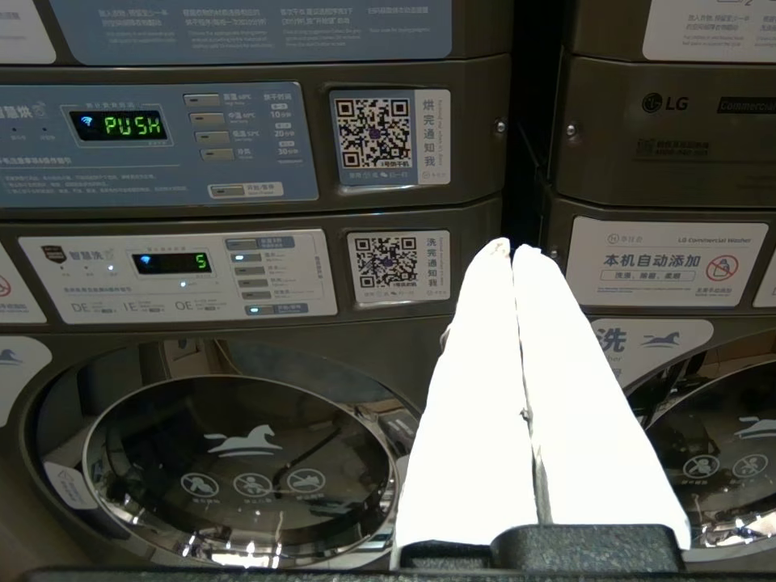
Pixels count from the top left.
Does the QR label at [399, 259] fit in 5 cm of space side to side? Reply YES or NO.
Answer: NO.
